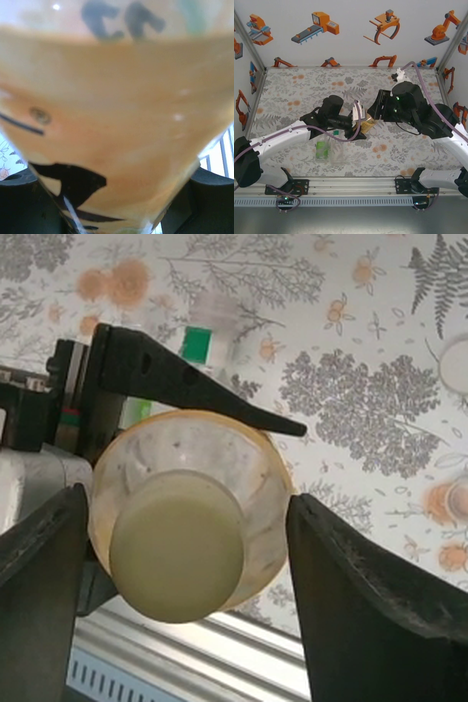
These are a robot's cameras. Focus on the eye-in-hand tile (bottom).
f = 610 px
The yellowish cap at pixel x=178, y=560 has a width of one inch.
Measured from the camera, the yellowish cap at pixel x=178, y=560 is five inches away.
